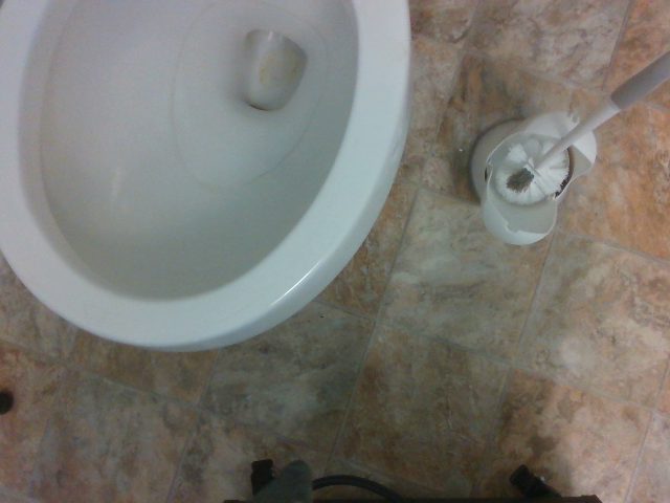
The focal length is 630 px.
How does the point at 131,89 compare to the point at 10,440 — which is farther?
the point at 10,440

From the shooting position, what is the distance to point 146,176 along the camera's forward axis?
2.200 ft

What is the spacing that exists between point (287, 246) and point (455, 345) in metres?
0.430

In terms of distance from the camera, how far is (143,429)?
2.915ft

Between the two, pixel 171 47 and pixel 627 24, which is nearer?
pixel 171 47

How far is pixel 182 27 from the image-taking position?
0.682 meters

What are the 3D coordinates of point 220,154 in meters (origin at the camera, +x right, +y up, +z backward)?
(-0.130, 0.102, -0.713)

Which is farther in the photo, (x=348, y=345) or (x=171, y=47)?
(x=348, y=345)

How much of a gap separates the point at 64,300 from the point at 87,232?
3.48 inches

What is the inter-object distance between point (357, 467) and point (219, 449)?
19.2 cm

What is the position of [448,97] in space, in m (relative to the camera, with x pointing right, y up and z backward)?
(0.156, 0.204, -0.881)

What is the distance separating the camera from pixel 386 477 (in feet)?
2.855

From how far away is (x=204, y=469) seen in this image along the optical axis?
883 millimetres

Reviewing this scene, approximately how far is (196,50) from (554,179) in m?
0.466

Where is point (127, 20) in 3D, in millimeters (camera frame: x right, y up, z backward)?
(-204, 220, -625)

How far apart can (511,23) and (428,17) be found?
11.3 cm

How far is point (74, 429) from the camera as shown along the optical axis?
2.929ft

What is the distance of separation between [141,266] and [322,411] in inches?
15.19

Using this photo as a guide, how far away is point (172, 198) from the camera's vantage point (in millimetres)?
675

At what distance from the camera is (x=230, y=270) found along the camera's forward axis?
567 millimetres

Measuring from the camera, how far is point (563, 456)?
85.8 centimetres
